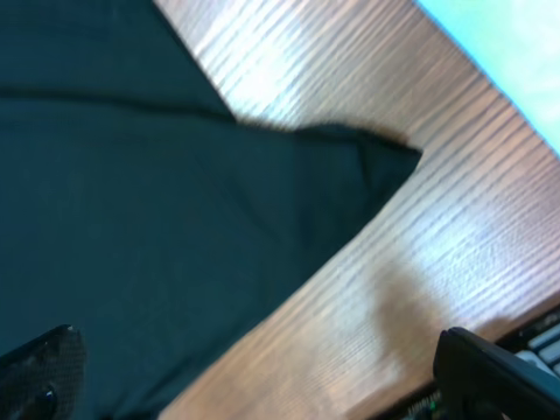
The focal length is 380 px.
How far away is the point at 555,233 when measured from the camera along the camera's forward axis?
0.315 meters

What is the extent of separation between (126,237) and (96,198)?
46 mm

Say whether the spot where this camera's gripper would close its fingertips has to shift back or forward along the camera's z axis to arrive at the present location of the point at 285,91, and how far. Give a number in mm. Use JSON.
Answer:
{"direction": "forward", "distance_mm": 206}

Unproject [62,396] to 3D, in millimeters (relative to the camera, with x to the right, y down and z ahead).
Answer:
(-50, 43, 84)

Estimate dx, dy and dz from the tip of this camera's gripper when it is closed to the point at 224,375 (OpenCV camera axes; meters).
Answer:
(-0.054, 0.143, 0.310)

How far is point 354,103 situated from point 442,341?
23.3 cm

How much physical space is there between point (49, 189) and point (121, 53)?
0.497 feet

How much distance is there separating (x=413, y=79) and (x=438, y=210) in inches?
4.23

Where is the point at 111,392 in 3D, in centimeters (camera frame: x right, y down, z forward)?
(-19.8, 21.4, 43.2)

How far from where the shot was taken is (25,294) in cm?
39.9

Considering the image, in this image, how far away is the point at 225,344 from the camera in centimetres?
39.0

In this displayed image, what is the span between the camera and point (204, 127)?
0.317 meters

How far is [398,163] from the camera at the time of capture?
0.304 m

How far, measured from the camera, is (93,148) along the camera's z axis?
33.3 cm

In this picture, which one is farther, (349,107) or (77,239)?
(77,239)

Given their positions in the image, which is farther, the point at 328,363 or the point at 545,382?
the point at 328,363

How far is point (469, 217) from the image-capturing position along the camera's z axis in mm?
319

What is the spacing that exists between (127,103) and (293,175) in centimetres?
15.5

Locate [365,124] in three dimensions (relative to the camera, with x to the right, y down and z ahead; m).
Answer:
(0.067, -0.068, 0.303)

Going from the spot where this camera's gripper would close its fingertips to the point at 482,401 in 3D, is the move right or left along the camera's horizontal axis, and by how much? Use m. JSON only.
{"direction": "right", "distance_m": 0.048}

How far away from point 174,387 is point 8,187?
275 millimetres

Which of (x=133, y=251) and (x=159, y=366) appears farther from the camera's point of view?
(x=159, y=366)

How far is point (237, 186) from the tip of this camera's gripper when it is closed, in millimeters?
244

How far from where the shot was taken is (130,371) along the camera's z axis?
1.371ft

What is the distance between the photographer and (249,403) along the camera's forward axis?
0.414 m

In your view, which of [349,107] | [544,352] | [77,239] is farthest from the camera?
[77,239]

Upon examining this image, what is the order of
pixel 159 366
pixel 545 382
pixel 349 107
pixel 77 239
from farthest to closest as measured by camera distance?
pixel 159 366 → pixel 77 239 → pixel 349 107 → pixel 545 382
